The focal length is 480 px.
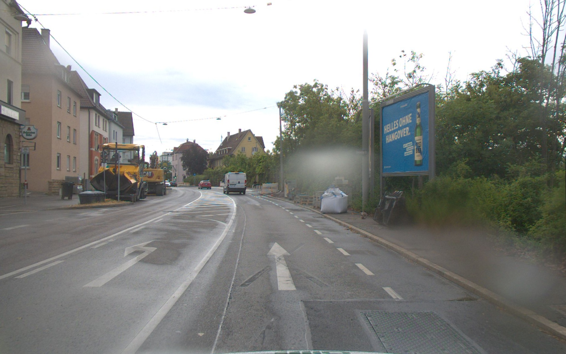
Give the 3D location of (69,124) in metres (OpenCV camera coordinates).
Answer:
(-21.61, -4.72, 47.05)

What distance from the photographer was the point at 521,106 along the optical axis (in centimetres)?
1849

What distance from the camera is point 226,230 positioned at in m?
13.9

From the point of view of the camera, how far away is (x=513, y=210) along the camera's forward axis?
11.0m

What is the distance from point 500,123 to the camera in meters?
17.8

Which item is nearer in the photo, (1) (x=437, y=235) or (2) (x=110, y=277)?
(2) (x=110, y=277)

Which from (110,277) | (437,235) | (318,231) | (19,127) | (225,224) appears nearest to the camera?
(110,277)

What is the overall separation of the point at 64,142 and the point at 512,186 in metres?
43.5

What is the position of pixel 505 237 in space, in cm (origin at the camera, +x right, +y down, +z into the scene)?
(445, 123, 974)

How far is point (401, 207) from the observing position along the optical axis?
13914mm

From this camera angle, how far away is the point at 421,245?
35.1 ft

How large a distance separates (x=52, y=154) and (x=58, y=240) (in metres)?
34.0

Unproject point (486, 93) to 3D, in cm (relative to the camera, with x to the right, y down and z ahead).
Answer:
(732, -282, 1751)

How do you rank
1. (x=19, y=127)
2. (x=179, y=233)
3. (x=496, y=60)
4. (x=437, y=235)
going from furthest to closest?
(x=19, y=127), (x=496, y=60), (x=179, y=233), (x=437, y=235)

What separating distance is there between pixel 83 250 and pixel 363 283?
19.8 feet

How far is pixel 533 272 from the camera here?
7476 millimetres

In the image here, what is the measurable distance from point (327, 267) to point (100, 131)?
60.1m

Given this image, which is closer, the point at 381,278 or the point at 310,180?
the point at 381,278

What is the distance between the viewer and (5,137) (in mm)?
31391

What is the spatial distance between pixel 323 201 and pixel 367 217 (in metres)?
3.35

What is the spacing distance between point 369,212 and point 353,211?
7.46ft

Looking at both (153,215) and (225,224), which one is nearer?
(225,224)

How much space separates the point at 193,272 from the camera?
25.8 ft
